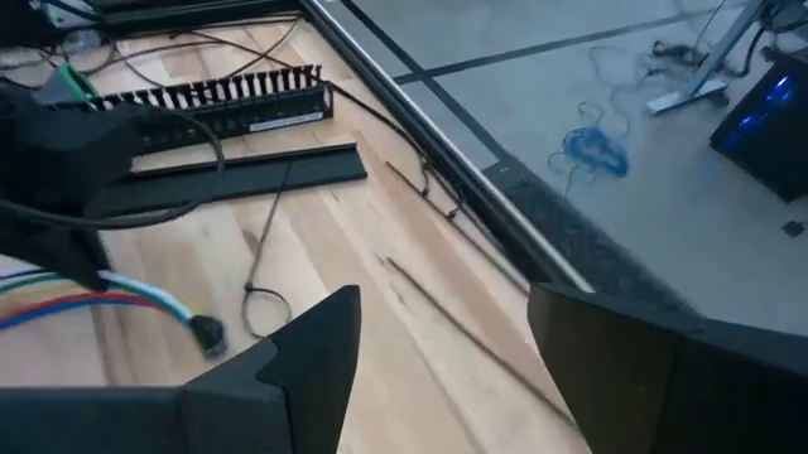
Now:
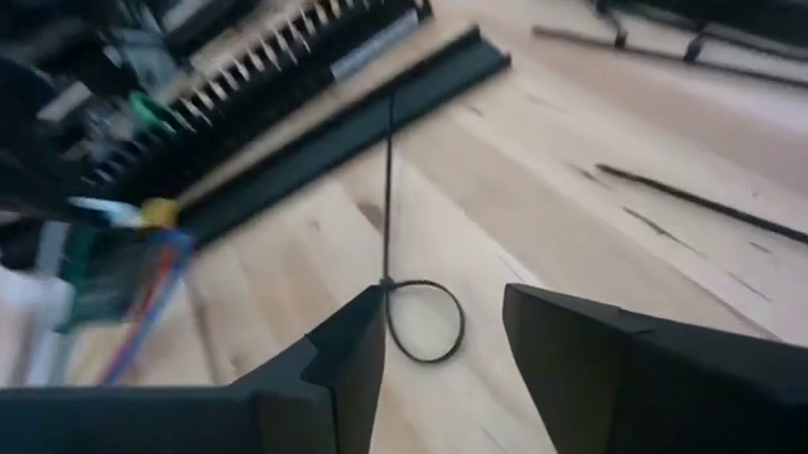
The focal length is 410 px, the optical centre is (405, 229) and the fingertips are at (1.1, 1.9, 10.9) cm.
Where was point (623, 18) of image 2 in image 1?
[431, 180]
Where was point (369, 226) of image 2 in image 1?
[245, 247]
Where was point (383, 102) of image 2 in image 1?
[282, 166]
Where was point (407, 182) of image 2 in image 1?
[280, 226]
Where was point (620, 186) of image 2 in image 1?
[393, 272]
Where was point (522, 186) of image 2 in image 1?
[346, 253]
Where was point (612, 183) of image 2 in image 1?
[390, 269]
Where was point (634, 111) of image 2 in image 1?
[415, 235]
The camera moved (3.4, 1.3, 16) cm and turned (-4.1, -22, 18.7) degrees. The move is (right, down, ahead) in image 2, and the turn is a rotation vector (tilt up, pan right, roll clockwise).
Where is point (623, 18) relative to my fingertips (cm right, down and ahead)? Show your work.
Same point in image 1: (431, 180)
Lens distortion: small
Corrected for the turn = (431, 180) rotated by (4.1, 22, -18.7) degrees = (575, 110)
Parallax in y = 110 - 18 = 92 px
Pixels from centre = 110 - 229 = -119 px
Depth = (focal length · move down - pixels from centre · move ahead) / parallax = (410 · 1.3 - (-119) · 16) / 92 = (533 - (-1904)) / 92 = 2437 / 92 = 26.5 cm
Right of the camera ≈ 14.3 cm
Down from the camera ≈ -13.9 cm
From the fingertips = (right, down, depth) - fingertips = (14.3, -13.9, 26.5) - (1.1, 1.9, 10.9) = (13.2, -15.8, 15.6) cm
Would closing now pinch that exact spot? no
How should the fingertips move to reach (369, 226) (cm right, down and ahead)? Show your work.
Same point in image 1: (245, 247)
Lens distortion: small
Corrected for the turn = (245, 247) rotated by (4.1, 22, -18.7) degrees = (416, 240)
Parallax in x = 416 - 369 = 47 px
Pixels from centre = 416 - 405 = 11 px
Depth = (focal length · move right - pixels from centre · move ahead) / parallax = (410 · 3.4 - 11 · 16) / 47 = (1394 - 176) / 47 = 1218 / 47 = 25.9 cm
Right of the camera = (x - centre x) · depth / focal length = (369 - 405) · 25.9 / 410 = -2.3 cm
Down from the camera = (y - centre y) · depth / focal length = (226 - 229) · 25.9 / 410 = -0.2 cm
From the fingertips = (right, down, depth) - fingertips = (-2.3, -0.2, 25.9) - (1.1, 1.9, 10.9) = (-3.4, -2.1, 15.0) cm
Would closing now pinch that exact spot? no
